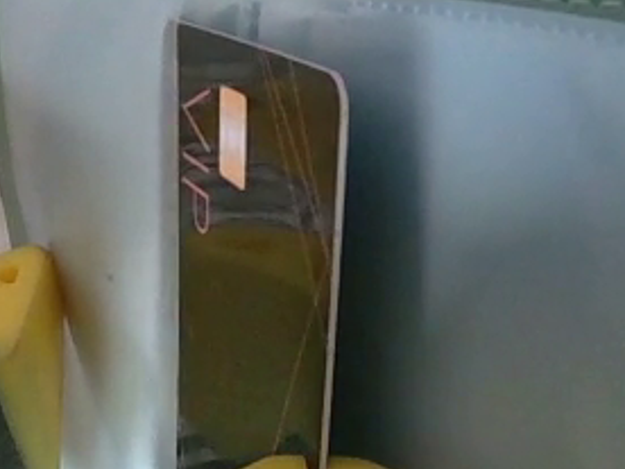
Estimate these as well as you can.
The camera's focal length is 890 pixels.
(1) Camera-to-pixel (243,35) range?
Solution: about 0.106 m
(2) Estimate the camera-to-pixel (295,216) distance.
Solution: about 0.094 m
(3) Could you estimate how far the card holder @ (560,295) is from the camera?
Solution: about 0.076 m
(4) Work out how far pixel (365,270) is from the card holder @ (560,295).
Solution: about 0.025 m
